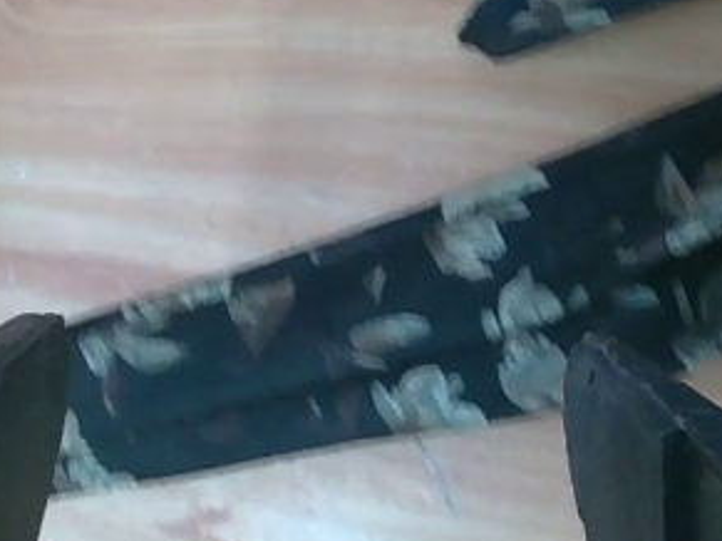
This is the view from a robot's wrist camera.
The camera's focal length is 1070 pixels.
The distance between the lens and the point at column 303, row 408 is 28.5 centimetres.
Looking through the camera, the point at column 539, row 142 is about 26.7 centimetres away.
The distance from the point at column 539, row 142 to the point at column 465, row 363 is 5.8 centimetres.
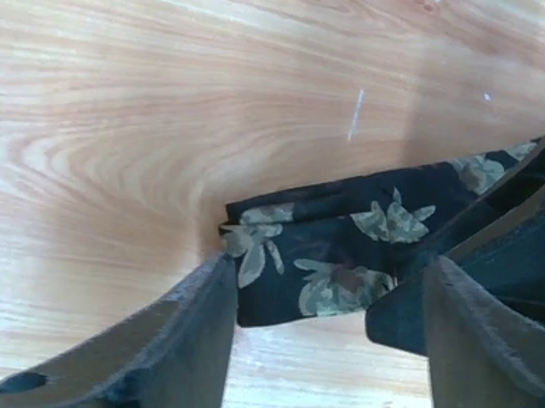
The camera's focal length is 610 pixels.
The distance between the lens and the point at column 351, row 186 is 24.6 centimetres.
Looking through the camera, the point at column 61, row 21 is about 22.2 centimetres away.
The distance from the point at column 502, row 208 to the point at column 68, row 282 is 15.4 centimetres.
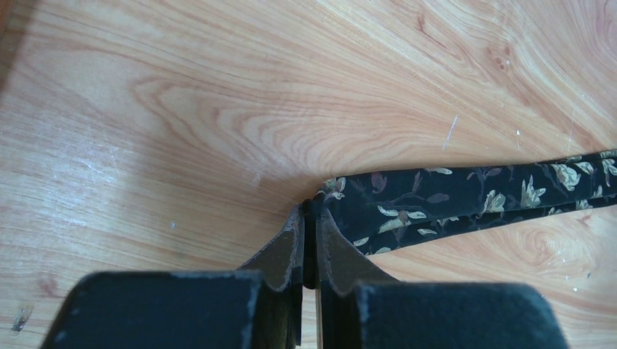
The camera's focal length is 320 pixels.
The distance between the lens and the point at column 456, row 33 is 18.5 centimetres.
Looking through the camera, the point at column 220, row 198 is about 13.7 centimetres away.
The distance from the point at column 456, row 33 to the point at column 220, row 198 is 16.5 centimetres.
